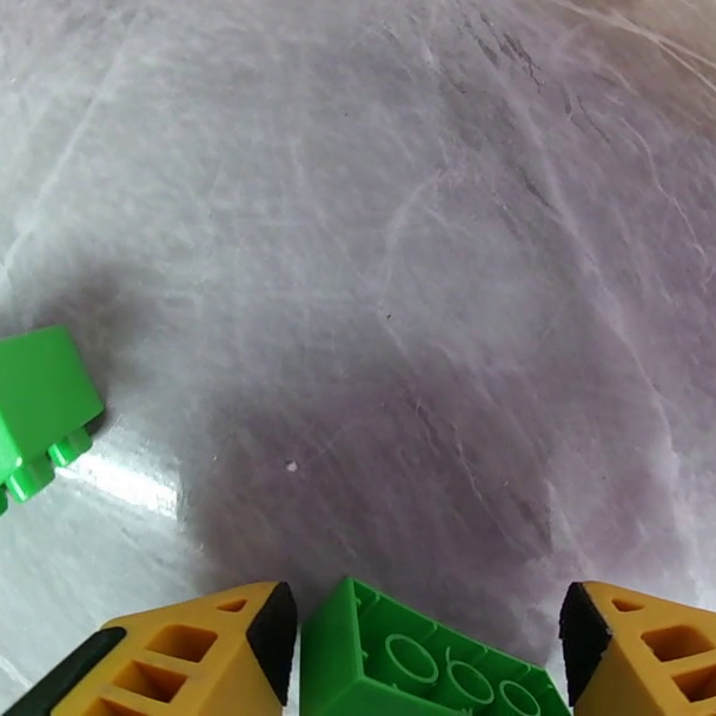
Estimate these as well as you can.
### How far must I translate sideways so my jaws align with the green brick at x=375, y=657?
Left 11 mm

